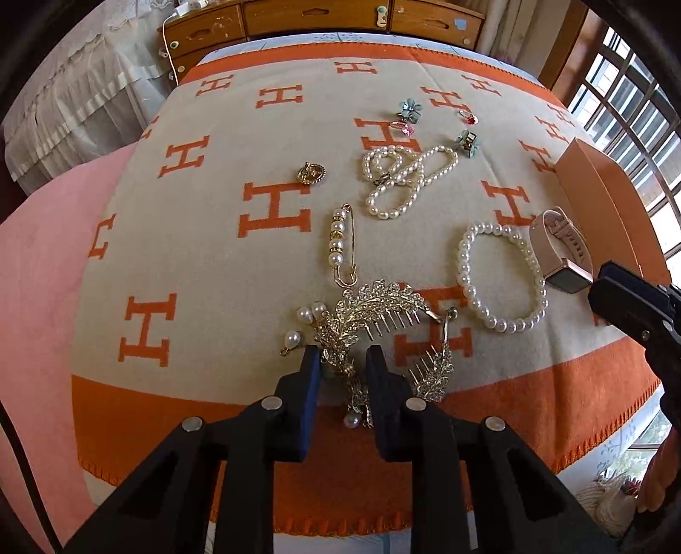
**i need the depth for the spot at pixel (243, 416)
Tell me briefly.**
Roughly 7.1 centimeters.

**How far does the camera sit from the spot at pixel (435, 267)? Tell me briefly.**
About 14.3 centimeters from the camera.

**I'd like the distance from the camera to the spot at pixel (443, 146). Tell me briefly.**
About 17.4 centimeters.

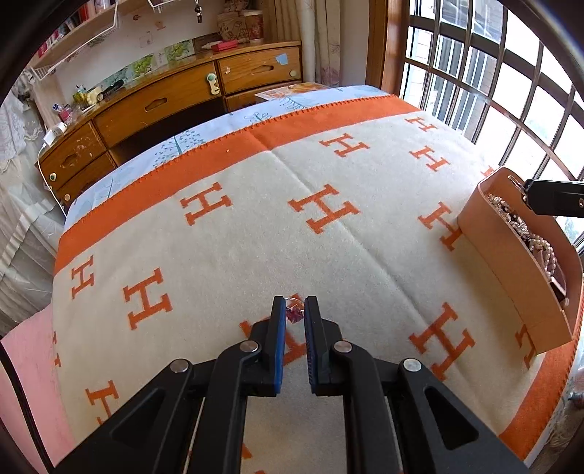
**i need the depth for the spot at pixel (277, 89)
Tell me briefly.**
Roughly 63.2 centimeters.

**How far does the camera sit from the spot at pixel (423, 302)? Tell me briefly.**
About 14.1 centimeters from the camera.

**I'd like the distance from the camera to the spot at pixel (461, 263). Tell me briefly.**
About 15.3 centimeters.

